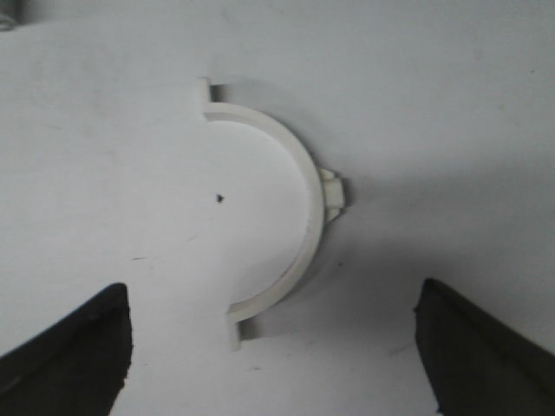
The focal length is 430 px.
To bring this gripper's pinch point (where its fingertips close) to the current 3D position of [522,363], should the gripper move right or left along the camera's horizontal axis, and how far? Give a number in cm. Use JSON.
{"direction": "right", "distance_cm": 4.0}

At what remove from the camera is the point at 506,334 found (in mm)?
85

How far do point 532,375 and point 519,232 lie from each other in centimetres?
22.0

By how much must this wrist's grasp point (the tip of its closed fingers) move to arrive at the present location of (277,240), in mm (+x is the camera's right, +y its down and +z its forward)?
(-2, -6, 142)

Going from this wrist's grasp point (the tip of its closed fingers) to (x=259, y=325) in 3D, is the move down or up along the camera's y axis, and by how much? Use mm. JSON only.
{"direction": "down", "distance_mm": 44}

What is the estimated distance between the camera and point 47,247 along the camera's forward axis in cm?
25.6

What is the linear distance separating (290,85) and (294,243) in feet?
0.321

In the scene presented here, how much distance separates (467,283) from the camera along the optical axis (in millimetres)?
259

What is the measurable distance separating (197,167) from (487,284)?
189 mm

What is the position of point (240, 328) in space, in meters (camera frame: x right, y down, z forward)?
(-0.020, 0.078, 0.254)

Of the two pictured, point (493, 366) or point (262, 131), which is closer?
point (493, 366)

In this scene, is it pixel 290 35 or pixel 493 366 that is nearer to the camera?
pixel 493 366

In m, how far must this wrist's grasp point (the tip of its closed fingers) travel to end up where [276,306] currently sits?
0.143

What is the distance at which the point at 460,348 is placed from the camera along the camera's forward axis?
0.093 metres

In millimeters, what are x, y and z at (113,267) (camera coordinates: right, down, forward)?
(-96, 41, 255)

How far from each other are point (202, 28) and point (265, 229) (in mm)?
131

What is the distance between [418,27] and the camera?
270 mm

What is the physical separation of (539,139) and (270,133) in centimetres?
16.6

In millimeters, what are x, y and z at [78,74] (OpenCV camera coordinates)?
(-120, -76, 263)

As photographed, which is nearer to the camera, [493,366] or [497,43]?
[493,366]

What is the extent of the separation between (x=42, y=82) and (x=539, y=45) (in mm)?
309

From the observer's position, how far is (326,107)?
265 mm

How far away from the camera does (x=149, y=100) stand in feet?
0.861

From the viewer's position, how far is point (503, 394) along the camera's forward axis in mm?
77

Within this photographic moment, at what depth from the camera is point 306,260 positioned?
239mm
